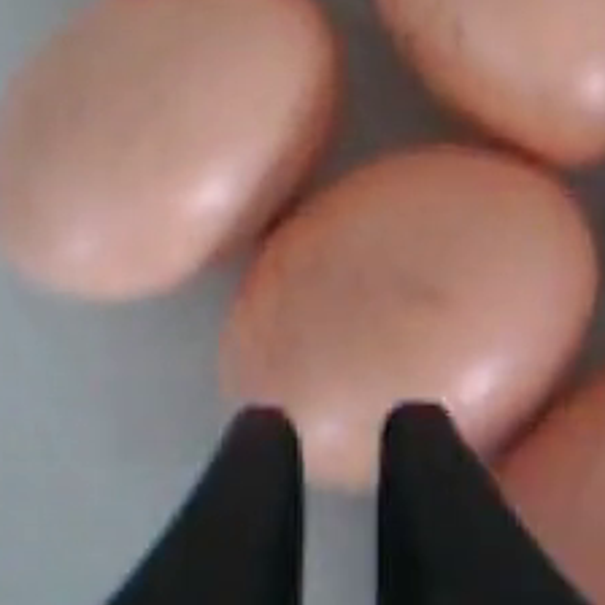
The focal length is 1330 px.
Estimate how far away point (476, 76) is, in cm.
18.5
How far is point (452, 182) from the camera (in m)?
0.18
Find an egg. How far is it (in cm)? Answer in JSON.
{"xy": [409, 309], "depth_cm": 17.5}
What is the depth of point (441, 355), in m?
0.17
